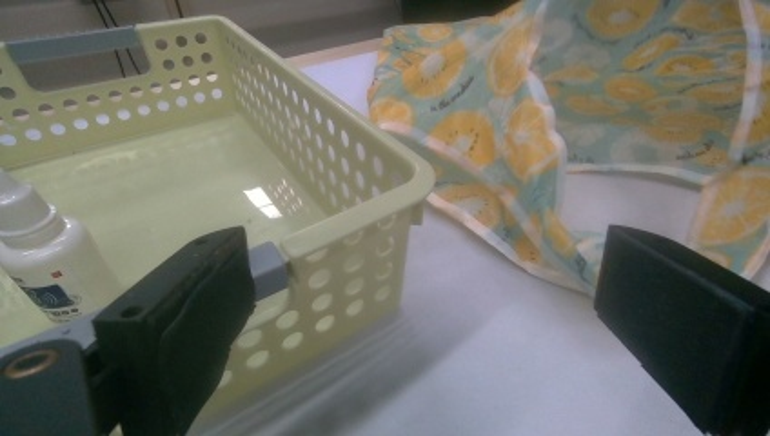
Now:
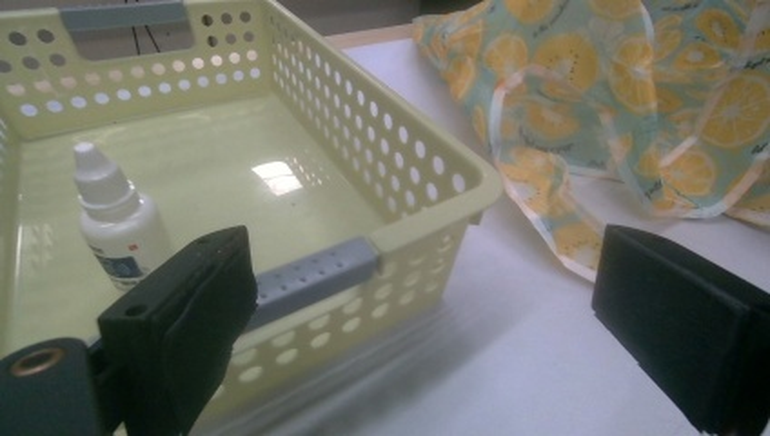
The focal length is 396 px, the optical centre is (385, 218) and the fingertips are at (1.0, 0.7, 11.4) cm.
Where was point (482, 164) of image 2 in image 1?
[413, 158]
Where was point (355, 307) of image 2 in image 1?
[291, 321]
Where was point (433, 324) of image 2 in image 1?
[391, 334]
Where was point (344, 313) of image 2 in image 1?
[278, 328]
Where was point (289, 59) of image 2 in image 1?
[245, 76]
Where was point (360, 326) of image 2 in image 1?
[304, 341]
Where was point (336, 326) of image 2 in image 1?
[273, 342]
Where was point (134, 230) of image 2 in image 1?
[57, 256]
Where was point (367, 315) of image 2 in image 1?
[310, 328]
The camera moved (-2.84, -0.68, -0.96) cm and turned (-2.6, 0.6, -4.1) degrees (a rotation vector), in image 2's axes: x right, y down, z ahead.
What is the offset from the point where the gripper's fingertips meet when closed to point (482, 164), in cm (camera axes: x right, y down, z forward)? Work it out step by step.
In image 1: (413, 158)
Lens distortion: small
Corrected for the turn = (413, 158) rotated by (2.6, -0.6, 4.1) degrees = (414, 142)
Shift in x = 414 - 482 = -68 px
Pixels from centre = 414 - 385 = 29 px
Depth = (focal length * move right - pixels from centre * move ahead) / shift = (396 * (-2.84) - 29 * (-0.96)) / (-68) = (-1124.64 - (-27.84)) / (-68) = -1096.8 / (-68) = 16.1 cm
Right of the camera = (x - centre x) * depth / focal length = (482 - 385) * 16.1 / 396 = 3.9 cm
Down from the camera = (y - centre y) * depth / focal length = (164 - 218) * 16.1 / 396 = -2.2 cm
Offset = (right, down, depth) - fingertips = (3.9, -2.2, 16.1) - (1.0, 0.7, 11.4) = (2.9, -2.9, 4.7) cm
Is that point where the fingertips would close? no
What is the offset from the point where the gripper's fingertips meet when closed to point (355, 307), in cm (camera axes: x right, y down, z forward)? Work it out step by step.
In image 1: (291, 321)
Lens distortion: small
Corrected for the turn = (291, 321) rotated by (2.6, -0.6, 4.1) degrees = (281, 295)
Shift in x = 281 - 355 = -74 px
Pixels from centre = 281 - 385 = -104 px
Depth = (focal length * move right - pixels from centre * move ahead) / shift = (396 * (-2.84) - (-104) * (-0.96)) / (-74) = (-1124.64 - 99.84) / (-74) = -1224.48 / (-74) = 16.5 cm
Right of the camera = (x - centre x) * depth / focal length = (355 - 385) * 16.5 / 396 = -1.2 cm
Down from the camera = (y - centre y) * depth / focal length = (307 - 218) * 16.5 / 396 = 3.7 cm
Offset = (right, down, depth) - fingertips = (-1.2, 3.7, 16.5) - (1.0, 0.7, 11.4) = (-2.2, 3.0, 5.1) cm
Is that point where the fingertips would close? no
